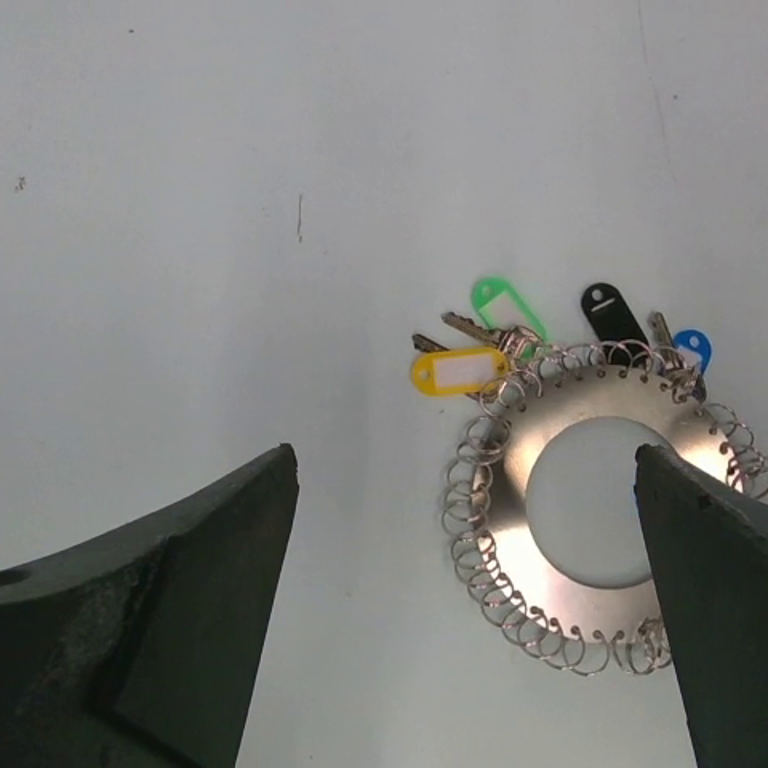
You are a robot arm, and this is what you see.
Suppose a caption reads 'the green-tagged key at pixel 500,304 appears on the right side of the blue tag at pixel 692,343'. Is the caption in error?
Yes
Would a person facing the camera see the green-tagged key at pixel 500,304 to the left of the blue tag at pixel 692,343?
No
